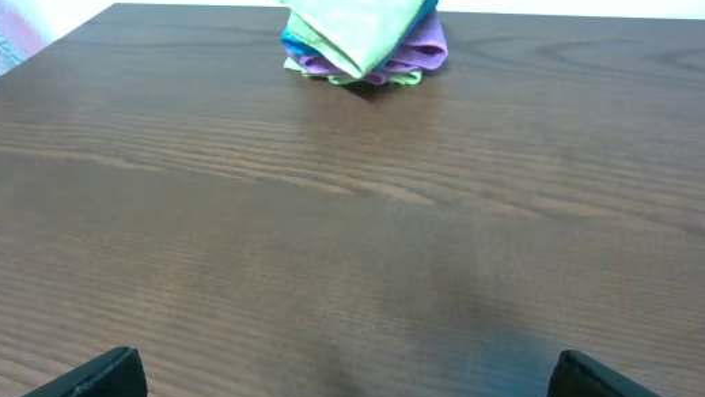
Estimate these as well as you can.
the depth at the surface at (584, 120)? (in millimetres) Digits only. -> 383
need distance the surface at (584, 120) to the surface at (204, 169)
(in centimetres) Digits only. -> 32.5
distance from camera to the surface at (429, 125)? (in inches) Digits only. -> 15.3
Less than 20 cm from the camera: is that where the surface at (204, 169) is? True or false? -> False
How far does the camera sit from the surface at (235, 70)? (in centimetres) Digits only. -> 48.7
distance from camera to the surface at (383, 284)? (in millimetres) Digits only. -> 272
